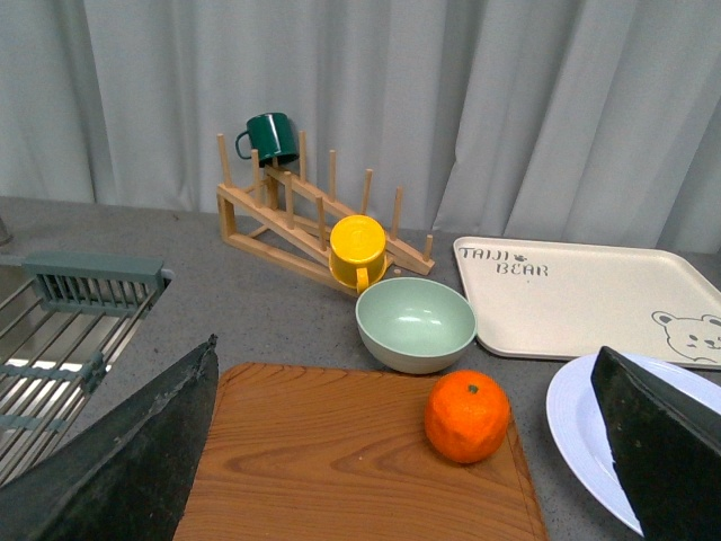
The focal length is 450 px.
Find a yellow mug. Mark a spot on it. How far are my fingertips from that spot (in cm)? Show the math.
Where the fingertips would meet: pixel (405, 358), depth ≈ 10.2 cm
Yellow mug: pixel (358, 250), depth ≈ 53.3 cm
Ahead = object depth - fingertip depth = 53.3 - 10.2 = 43.1 cm
Right of the fingertips ≈ -1.1 cm
Down from the fingertips ≈ -5.0 cm
Total distance = sqrt(ahead^2 + right^2 + down^2) = sqrt(43.1^2 + (-1.1)^2 + (-5.0)^2) = 43.4 cm
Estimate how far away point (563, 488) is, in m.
0.398
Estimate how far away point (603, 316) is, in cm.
61.8
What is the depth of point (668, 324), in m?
0.613
